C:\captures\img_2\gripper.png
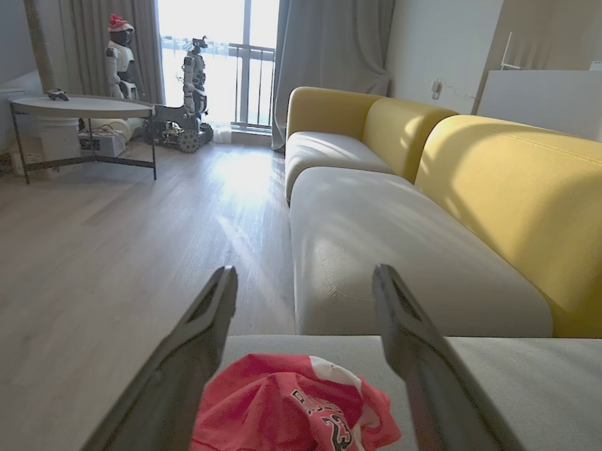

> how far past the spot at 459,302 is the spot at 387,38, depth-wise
2.55 m
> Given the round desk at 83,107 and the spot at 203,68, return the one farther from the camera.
the spot at 203,68
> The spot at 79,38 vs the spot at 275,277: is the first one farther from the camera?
yes
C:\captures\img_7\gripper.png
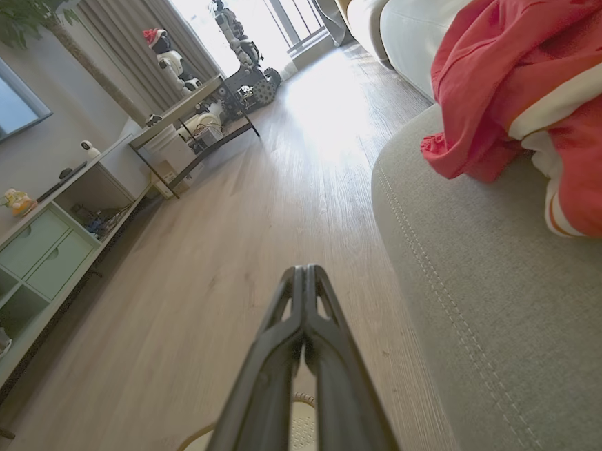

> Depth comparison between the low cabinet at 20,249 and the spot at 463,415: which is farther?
the low cabinet at 20,249
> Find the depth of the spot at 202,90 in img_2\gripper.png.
3.07 m
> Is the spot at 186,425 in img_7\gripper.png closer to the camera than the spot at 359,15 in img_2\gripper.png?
yes
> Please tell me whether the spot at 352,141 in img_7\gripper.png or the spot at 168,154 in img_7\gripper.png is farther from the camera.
the spot at 168,154 in img_7\gripper.png
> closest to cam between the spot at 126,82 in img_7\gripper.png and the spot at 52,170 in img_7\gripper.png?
the spot at 52,170 in img_7\gripper.png
